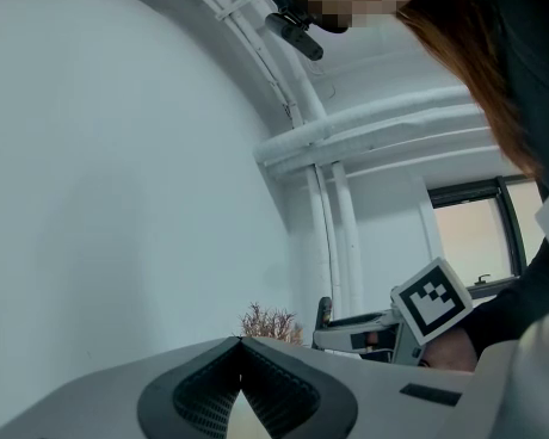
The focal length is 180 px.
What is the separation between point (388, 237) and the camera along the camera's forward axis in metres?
1.23

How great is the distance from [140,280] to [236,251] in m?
0.48

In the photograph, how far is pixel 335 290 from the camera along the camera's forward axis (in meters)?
1.06

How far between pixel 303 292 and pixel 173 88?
1.51 metres

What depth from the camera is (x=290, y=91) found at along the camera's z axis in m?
1.49

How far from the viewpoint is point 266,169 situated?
1.41 meters

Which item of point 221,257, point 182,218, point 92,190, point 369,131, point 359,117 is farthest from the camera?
point 369,131

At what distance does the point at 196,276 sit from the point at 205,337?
0.23 metres

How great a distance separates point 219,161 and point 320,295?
97.7 centimetres

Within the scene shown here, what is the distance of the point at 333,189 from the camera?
1.40 m

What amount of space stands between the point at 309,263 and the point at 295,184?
693 millimetres

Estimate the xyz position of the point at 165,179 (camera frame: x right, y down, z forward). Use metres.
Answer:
(-0.374, -0.154, 0.562)

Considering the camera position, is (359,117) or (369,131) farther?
(369,131)

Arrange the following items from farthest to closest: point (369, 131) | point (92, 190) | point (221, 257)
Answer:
point (369, 131)
point (221, 257)
point (92, 190)

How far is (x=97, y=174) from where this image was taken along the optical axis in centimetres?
34.9

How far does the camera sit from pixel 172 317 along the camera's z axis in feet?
1.46

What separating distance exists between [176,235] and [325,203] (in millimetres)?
1008

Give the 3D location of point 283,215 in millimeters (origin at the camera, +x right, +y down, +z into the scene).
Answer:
(73, -34, 1481)

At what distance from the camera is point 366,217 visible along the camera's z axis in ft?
4.35

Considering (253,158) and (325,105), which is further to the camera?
(325,105)

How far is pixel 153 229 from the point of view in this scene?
0.48 meters

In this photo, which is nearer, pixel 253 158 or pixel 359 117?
pixel 359 117

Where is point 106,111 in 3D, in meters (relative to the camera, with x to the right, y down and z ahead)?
(-0.505, -0.381, 0.395)
